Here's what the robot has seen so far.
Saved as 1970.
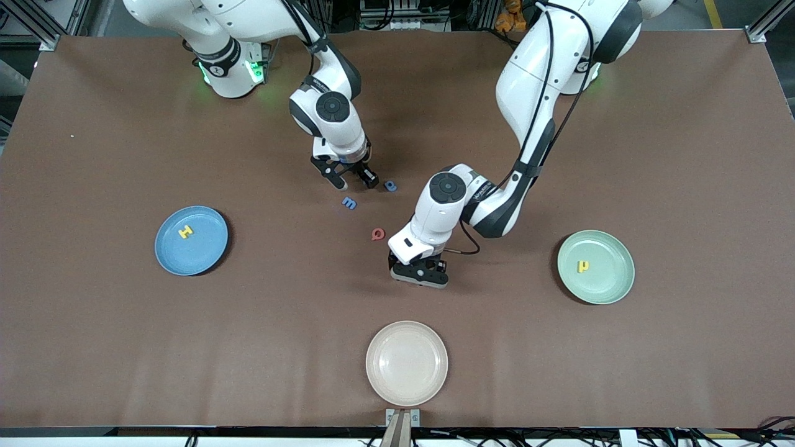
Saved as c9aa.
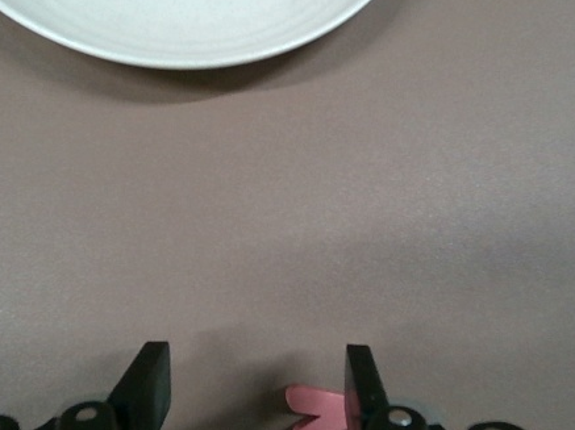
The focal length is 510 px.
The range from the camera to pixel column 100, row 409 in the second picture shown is 118 mm.
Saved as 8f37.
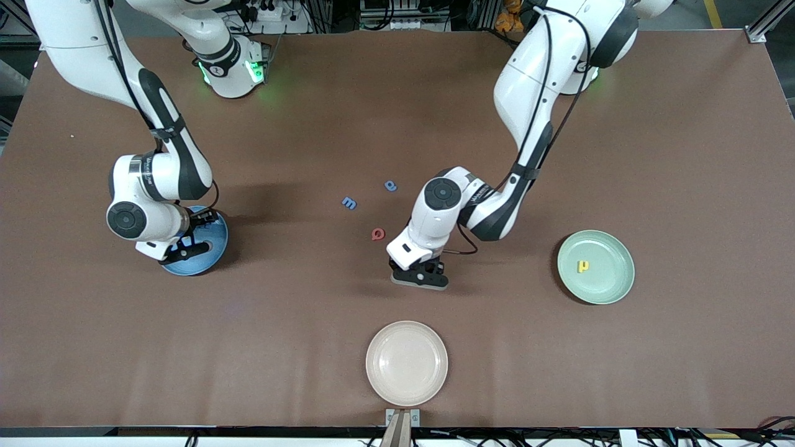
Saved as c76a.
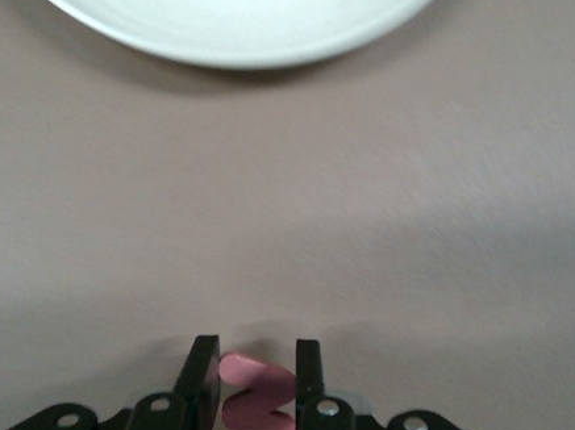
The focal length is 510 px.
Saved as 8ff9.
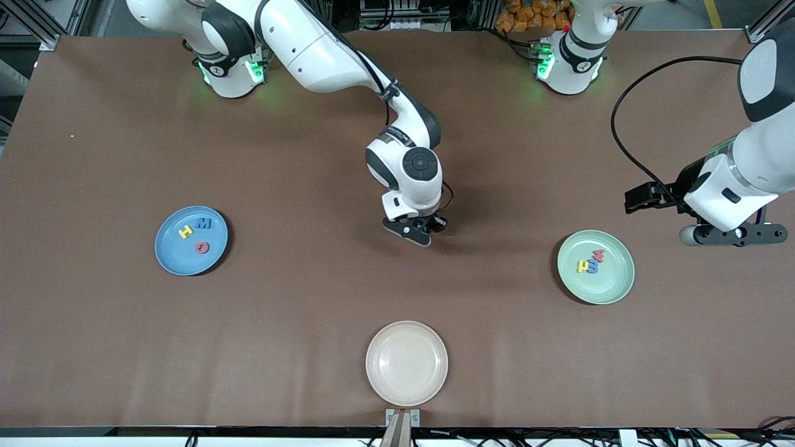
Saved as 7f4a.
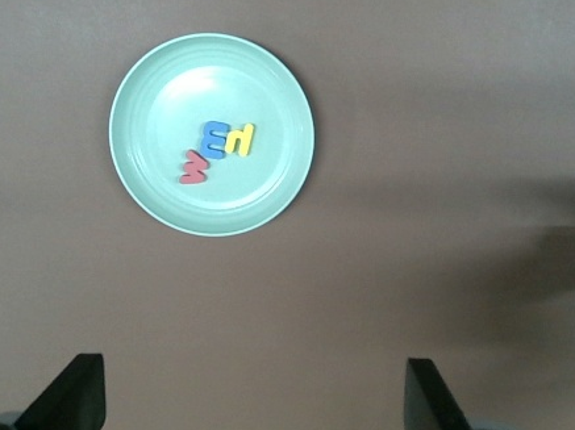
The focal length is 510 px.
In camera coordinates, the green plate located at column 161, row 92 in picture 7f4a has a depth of 499 mm.
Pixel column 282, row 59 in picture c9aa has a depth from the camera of 207 mm.
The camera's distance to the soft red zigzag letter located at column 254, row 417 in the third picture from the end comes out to 168 mm.
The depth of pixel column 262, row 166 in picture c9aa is 199 mm.
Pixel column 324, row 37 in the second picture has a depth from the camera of 211 mm.
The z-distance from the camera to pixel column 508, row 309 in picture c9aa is 204 mm.
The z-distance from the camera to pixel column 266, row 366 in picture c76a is 169 mm.
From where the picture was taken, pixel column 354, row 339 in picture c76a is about 193 mm away.
